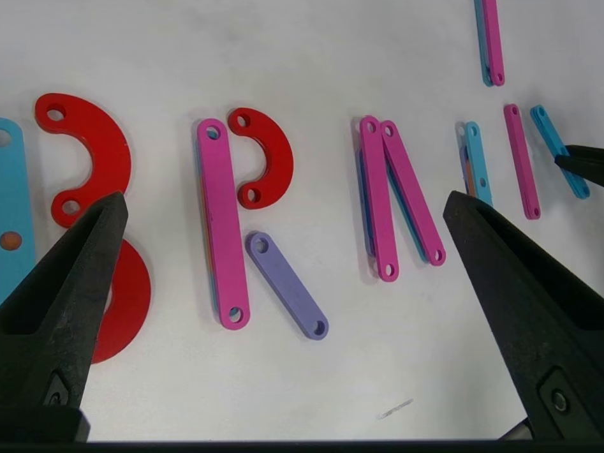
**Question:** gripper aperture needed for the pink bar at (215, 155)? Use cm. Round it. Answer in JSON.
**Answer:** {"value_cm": 2}

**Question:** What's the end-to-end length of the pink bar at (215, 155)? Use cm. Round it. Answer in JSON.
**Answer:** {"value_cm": 13}

